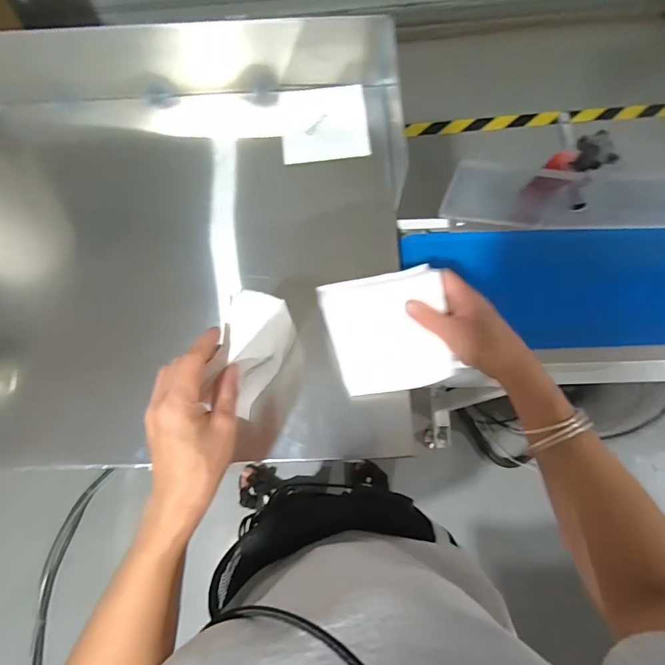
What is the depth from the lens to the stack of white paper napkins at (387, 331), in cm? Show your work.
Opposite edges: (328, 333), (446, 309)
True size across the view ~ 12.4 cm
Apparent size = sqrt((446 - 328)**2 + (333 - 309)**2) = 120 px
Focal length ~ 410 px
Distance = focal length * true size / apparent size = 410 * 12.4 / 120 = 42.4 cm
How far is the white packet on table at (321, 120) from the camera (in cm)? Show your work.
Opposite edges: (281, 136), (368, 126)
True size across the view ~ 12.2 cm
Apparent size = sqrt((368 - 281)**2 + (136 - 126)**2) = 88 px
Distance = focal length * true size / apparent size = 410 * 12.2 / 88 = 56.8 cm
